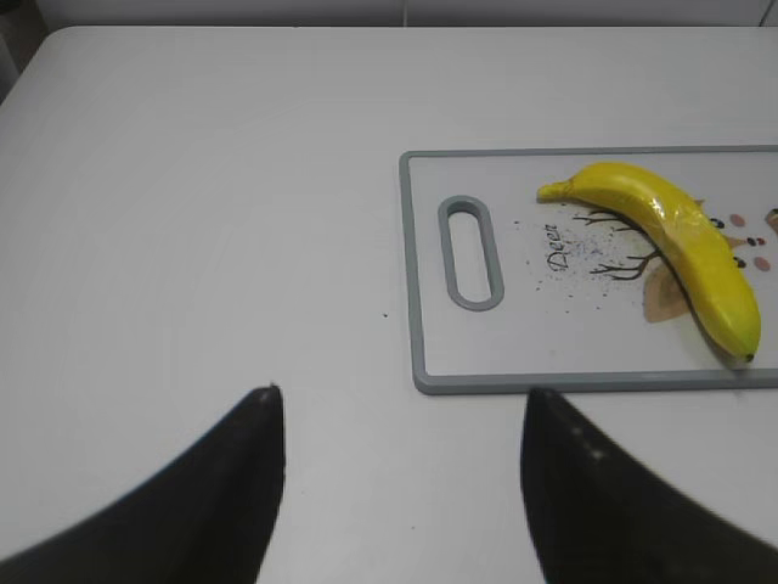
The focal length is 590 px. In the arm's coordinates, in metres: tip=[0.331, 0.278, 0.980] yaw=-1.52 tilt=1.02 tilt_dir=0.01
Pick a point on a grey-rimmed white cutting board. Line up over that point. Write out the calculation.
Grey-rimmed white cutting board: at (419, 305)
Spot straight below the gripper: below the image
Offset right in the image: about 0.029 m
Offset up in the image: about 0.182 m
Image right, in the arm's axes = (cos(yaw), sin(yaw)) = (cos(-1.52), sin(-1.52)) = (0.051, -0.999)
Image up, in the arm's axes = (-sin(yaw), cos(yaw)) = (0.999, 0.051)
Move = offset right * image right + offset up * image up = 0.029 * (0.051, -0.999) + 0.182 * (0.999, 0.051) = (0.183, -0.020) m
Goal = tip + move = (0.331, 0.278) + (0.183, -0.020) = (0.514, 0.258) m
Length of the move = sqrt(0.183^2 + (-0.020)^2) = 0.184 m
Already lined up (within 0.02 m)? 0.184 >= 0.02, so no
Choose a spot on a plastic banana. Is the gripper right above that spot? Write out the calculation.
Plastic banana: at (681, 243)
Spot straight below the gripper: below the image
Offset right in the image: about 0.205 m
Offset up in the image: about 0.221 m
Image right, in the arm's axes = (cos(yaw), sin(yaw)) = (cos(-1.52), sin(-1.52)) = (0.051, -0.999)
Image up, in the arm's axes = (-sin(yaw), cos(yaw)) = (0.999, 0.051)
Move = offset right * image right + offset up * image up = 0.205 * (0.051, -0.999) + 0.221 * (0.999, 0.051) = (0.231, -0.194) m
Goal = tip + move = (0.331, 0.278) + (0.231, -0.194) = (0.562, 0.084) m
Length of the move = sqrt(0.231^2 + (-0.194)^2) = 0.302 m
Lined up (within 0.02 m)? 0.302 >= 0.02, so no
